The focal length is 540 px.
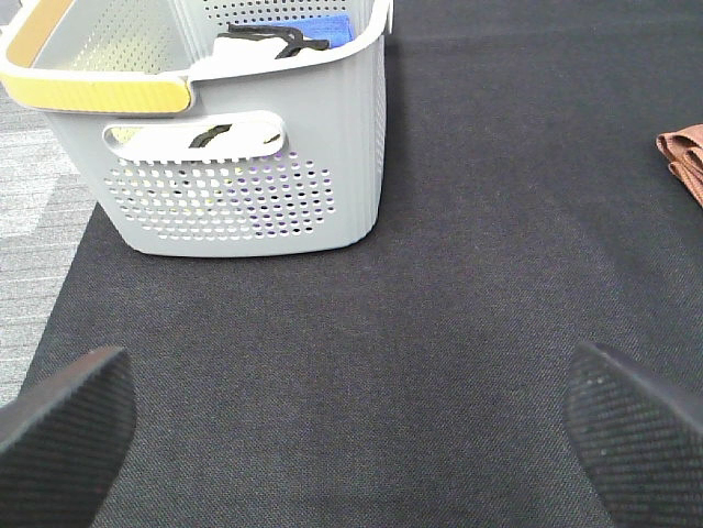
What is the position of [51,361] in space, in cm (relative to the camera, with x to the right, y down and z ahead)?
(-22.4, 9.1, 41.0)

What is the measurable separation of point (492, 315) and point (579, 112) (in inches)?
10.42

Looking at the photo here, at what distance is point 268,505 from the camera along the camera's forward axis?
1.087 feet

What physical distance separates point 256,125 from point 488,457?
0.863ft

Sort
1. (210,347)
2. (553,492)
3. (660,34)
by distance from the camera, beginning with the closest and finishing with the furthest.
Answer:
(553,492), (210,347), (660,34)

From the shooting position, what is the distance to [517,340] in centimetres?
38.9

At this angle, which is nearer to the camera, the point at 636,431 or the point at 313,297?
the point at 636,431

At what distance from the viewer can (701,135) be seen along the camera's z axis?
449 millimetres

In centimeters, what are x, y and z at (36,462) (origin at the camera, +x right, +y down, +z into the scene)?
(-4.7, 3.3, 8.2)

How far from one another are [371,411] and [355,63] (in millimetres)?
224

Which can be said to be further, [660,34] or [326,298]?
[660,34]

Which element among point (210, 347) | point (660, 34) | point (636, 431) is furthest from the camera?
point (660, 34)

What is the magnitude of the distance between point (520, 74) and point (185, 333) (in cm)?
44.2

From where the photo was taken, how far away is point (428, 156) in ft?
1.718

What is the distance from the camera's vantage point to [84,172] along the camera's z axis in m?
0.386

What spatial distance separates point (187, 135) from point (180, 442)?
0.206 m

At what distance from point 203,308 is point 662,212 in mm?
386

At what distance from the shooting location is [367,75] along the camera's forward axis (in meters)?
0.339

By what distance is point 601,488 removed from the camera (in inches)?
4.09

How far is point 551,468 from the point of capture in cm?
33.3

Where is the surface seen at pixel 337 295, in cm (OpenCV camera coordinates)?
(-0.9, 4.4, 42.8)

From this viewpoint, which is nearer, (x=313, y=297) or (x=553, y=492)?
(x=553, y=492)

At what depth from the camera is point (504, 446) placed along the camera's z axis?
0.343m
